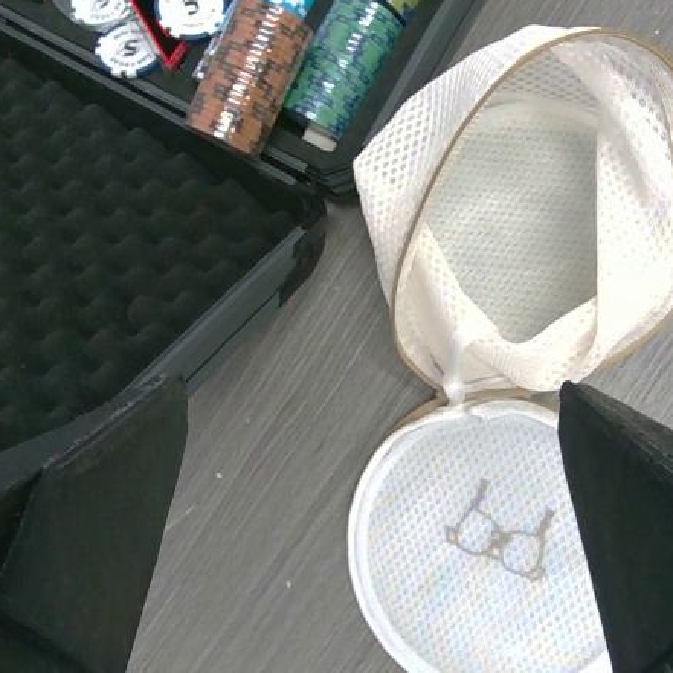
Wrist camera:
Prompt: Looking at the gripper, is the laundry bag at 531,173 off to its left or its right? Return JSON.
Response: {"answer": "right"}

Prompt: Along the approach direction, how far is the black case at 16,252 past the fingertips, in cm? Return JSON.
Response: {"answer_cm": 14.0}

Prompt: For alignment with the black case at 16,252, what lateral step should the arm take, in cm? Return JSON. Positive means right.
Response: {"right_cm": -17.1}

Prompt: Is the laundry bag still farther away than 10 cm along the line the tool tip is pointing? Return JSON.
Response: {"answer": true}

